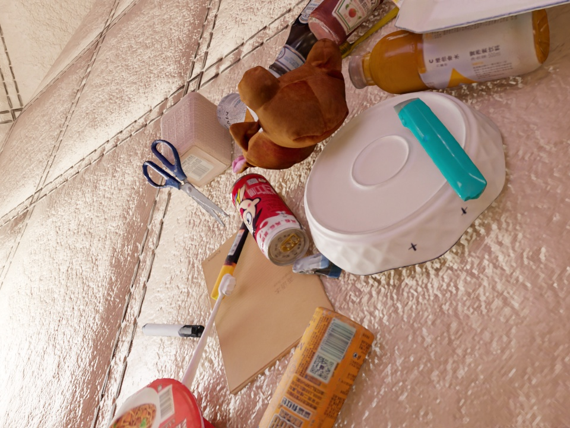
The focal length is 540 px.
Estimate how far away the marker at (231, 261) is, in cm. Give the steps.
Edge pixels: (246, 226), (214, 299)
Real size parallel to the image plane ≈ 9.9 cm
Size in the image = √((246 − 214)² + (299 − 226)²) = 80 px
Distance from the camera = focal length × real size ÷ size in the image = 540 × 9.9 ÷ 80 = 66.8 cm
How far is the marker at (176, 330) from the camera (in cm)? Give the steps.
Edge pixels: (142, 329), (203, 331)
Real size parallel to the image plane ≈ 8.1 cm
Size in the image = √((203 − 142)² + (331 − 329)²) = 61 px
Distance from the camera = focal length × real size ÷ size in the image = 540 × 8.1 ÷ 61 = 71.7 cm
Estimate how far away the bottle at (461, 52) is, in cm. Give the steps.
Edge pixels: (347, 69), (550, 40)
Real size parallel to the image plane ≈ 20.2 cm
Size in the image = √((550 − 347)² + (69 − 40)²) = 205 px
Distance from the camera = focal length × real size ÷ size in the image = 540 × 20.2 ÷ 205 = 53.2 cm
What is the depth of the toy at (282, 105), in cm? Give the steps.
Edge pixels: (333, 41), (234, 172)
Real size parallel to the image plane ≈ 18.9 cm
Size in the image = √((333 − 234)² + (172 − 41)²) = 164 px
Distance from the camera = focal length × real size ÷ size in the image = 540 × 18.9 ÷ 164 = 62.2 cm
